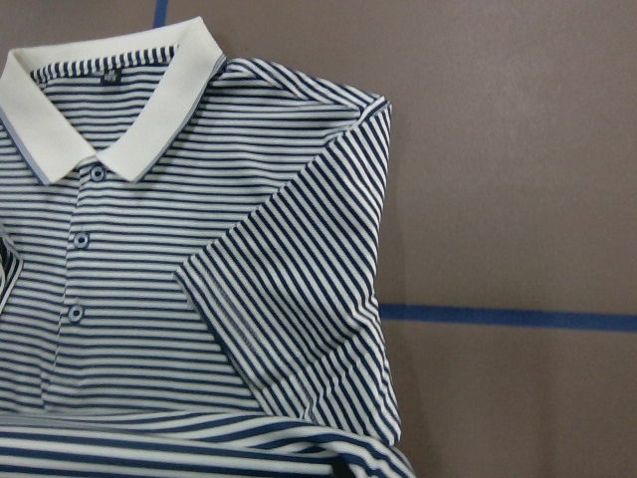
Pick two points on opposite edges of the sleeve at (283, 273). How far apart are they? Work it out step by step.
Physical size ≈ 12.8 cm
Opposite edges: (177, 277), (374, 271)
Apparent size = √((374 - 177)² + (277 - 271)²) = 197 px
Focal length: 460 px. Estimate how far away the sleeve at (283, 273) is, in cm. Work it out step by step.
Depth = focal length × physical size / apparent size = 460 × 12.8 / 197 = 29.9 cm
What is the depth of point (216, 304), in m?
0.29
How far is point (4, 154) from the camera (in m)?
0.35
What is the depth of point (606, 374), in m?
0.26
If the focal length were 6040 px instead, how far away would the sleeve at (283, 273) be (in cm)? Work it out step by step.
Depth = focal length × physical size / apparent size = 6040 × 12.8 / 197 = 392.4 cm
